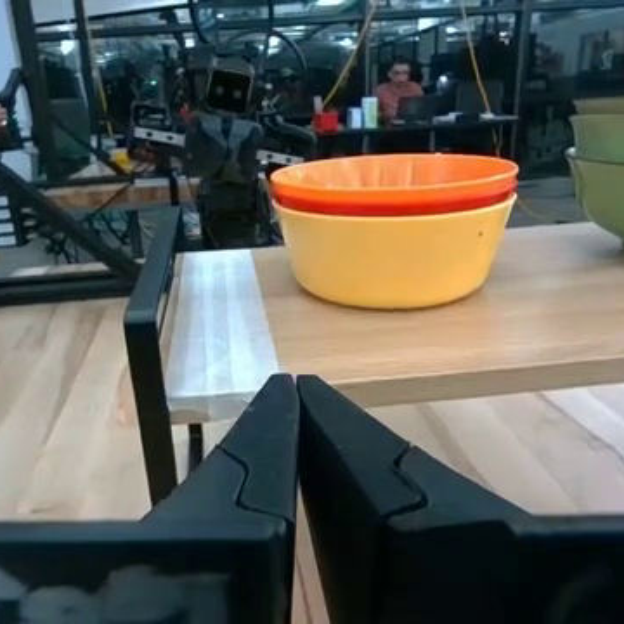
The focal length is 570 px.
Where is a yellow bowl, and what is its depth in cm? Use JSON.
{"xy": [396, 234], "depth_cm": 24.1}
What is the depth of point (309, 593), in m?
0.296
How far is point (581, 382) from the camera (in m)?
0.210
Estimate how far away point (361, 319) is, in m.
0.257
